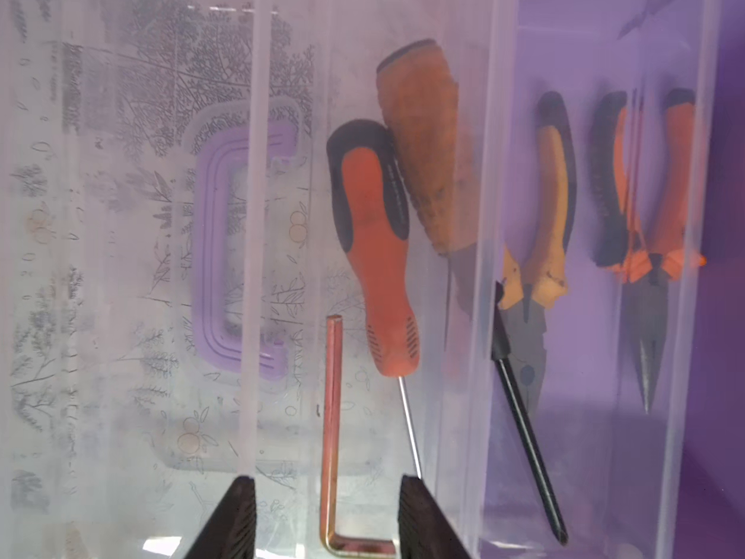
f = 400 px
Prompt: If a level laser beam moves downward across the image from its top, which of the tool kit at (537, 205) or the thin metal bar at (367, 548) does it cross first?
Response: the tool kit

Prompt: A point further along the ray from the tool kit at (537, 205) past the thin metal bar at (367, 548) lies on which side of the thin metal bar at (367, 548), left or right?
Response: left

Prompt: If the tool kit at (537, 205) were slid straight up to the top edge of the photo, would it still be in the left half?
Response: no

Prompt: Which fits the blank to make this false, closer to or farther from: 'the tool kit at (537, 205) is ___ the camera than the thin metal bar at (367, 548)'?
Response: closer to

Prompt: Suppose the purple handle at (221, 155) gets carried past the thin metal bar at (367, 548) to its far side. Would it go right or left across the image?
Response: right

